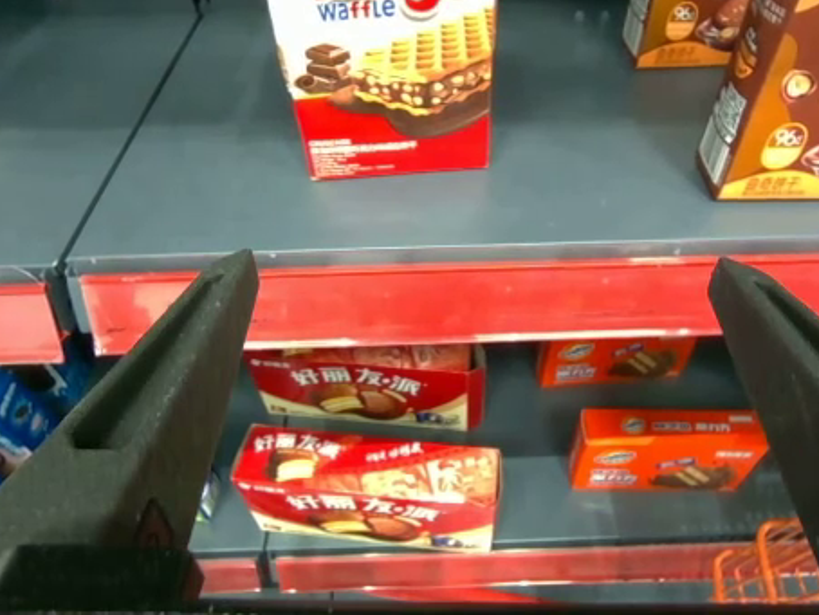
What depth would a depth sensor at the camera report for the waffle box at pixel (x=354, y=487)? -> The estimated depth of the waffle box at pixel (x=354, y=487) from the camera is 502mm.
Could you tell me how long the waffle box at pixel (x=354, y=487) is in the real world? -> In the real world, the longest dimension of the waffle box at pixel (x=354, y=487) is about 231mm.
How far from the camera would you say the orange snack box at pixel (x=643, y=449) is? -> The orange snack box at pixel (x=643, y=449) lies at roughly 560mm from the camera.
